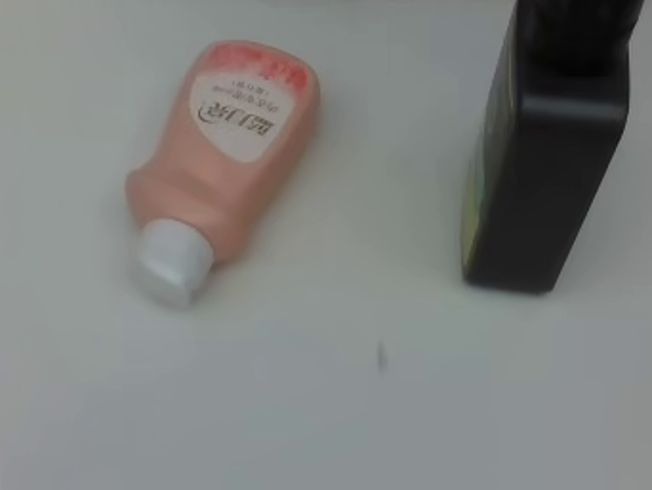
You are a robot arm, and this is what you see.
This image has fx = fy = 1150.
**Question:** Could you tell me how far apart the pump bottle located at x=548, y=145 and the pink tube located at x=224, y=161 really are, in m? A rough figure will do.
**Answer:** 0.12 metres

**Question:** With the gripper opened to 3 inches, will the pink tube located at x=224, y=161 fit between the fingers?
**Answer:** yes

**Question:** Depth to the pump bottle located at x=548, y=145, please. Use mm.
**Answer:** 356 millimetres

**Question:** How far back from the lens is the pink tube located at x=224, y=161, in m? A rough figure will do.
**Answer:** 0.43 metres

